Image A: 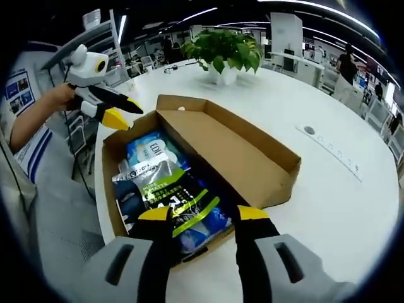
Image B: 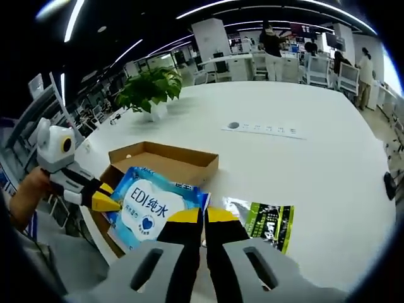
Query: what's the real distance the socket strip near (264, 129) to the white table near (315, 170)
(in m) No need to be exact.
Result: About 0.22 m
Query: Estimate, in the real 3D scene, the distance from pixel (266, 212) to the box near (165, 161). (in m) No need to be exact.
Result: About 0.30 m
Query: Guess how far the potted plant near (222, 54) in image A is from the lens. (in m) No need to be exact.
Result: About 0.44 m
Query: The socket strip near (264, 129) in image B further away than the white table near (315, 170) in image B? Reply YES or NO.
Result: YES
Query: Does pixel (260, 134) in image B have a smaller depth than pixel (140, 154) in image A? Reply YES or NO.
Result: NO
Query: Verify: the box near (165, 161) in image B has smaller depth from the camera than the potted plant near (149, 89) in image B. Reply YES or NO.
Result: YES
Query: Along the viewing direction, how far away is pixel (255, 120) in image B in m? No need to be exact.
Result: About 0.46 m
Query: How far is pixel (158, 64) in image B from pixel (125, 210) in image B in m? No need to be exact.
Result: About 6.58 m
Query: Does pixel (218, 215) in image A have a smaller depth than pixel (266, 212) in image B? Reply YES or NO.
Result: YES
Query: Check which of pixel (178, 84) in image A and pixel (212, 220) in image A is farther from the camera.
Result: Pixel (178, 84) in image A
